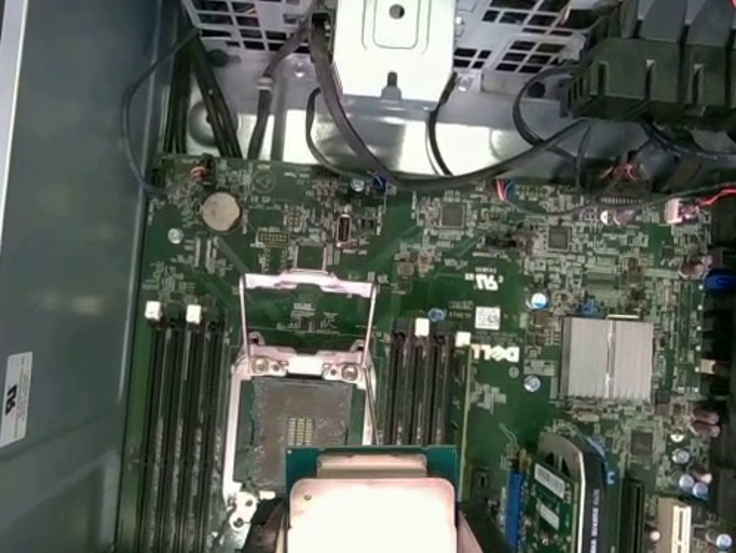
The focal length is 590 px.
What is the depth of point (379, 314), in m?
0.312
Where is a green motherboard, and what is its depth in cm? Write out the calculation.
Position in the image: (528, 340)
Edge pixels: (131, 366), (695, 401)
Span in the image = √((695 − 131)² + (401 − 366)²) = 565 px
Real span ≈ 30.1 cm
Depth = focal length × real span ÷ span in the image = 590 × 30.1 ÷ 565 = 31.4 cm
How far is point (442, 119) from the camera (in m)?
0.333
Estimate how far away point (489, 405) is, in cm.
31.1
